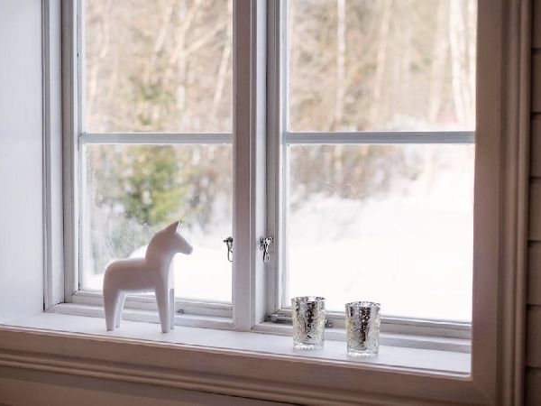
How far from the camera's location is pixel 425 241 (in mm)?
1662

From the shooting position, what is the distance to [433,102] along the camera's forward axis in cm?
164

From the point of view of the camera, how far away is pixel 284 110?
1.77 metres

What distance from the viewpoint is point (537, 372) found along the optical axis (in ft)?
4.42

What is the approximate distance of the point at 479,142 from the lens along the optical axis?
1.38 m

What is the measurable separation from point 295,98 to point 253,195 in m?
0.25

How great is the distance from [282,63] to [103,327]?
0.76 metres

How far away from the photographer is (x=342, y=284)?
1.75 m

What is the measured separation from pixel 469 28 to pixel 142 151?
85cm

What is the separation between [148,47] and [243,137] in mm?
404

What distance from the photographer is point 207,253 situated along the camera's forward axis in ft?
6.12

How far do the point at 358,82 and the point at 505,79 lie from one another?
418 millimetres

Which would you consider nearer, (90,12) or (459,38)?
(459,38)

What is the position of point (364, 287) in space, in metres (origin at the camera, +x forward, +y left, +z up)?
(1.72, -0.22, -0.19)

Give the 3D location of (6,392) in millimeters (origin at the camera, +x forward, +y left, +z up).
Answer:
(1801, 634, -456)

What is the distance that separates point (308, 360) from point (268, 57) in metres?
0.70

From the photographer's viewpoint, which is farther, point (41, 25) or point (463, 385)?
point (41, 25)

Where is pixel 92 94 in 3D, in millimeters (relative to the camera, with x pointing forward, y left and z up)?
(1984, 471, 287)

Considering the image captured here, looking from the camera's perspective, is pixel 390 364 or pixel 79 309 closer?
pixel 390 364

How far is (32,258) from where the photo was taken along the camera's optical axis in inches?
76.3

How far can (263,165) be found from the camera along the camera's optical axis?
176 centimetres
